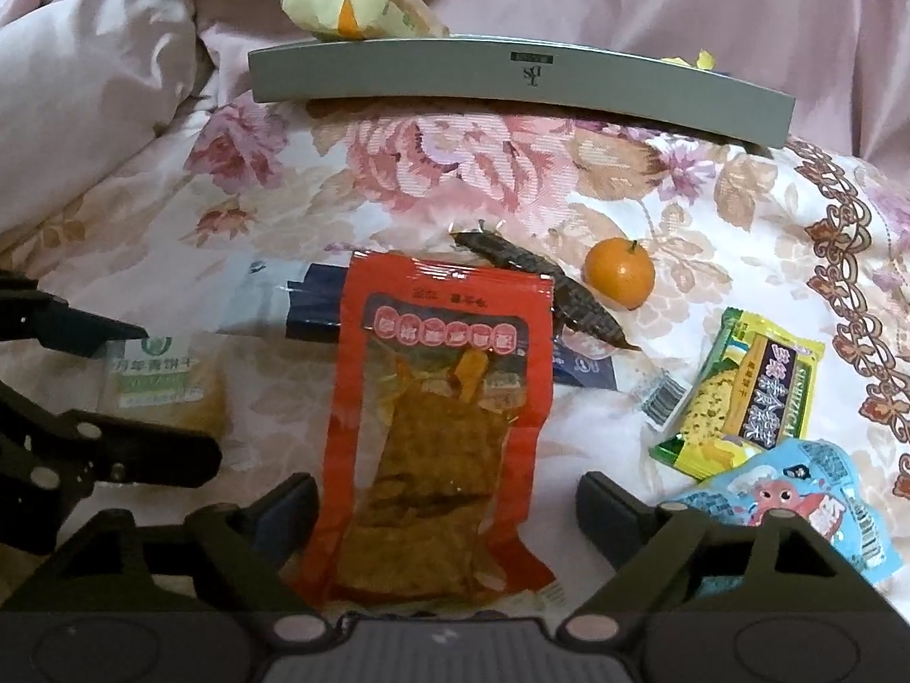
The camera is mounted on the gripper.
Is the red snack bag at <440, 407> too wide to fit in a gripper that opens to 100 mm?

No

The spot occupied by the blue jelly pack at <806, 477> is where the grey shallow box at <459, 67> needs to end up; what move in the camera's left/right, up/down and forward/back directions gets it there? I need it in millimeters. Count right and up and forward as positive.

[115, -208, -116]

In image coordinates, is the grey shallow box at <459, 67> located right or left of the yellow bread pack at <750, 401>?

left

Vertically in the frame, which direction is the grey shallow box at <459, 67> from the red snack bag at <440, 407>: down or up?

up

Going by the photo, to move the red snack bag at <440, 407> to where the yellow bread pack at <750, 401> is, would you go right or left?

right

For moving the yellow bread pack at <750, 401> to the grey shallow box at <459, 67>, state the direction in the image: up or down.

up

